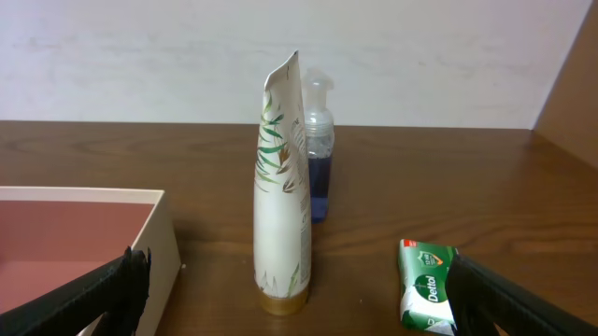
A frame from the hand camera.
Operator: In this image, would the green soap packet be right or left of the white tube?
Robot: Right
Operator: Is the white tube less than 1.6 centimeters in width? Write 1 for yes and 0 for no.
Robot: 0
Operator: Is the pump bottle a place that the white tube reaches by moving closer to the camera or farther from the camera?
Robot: Farther
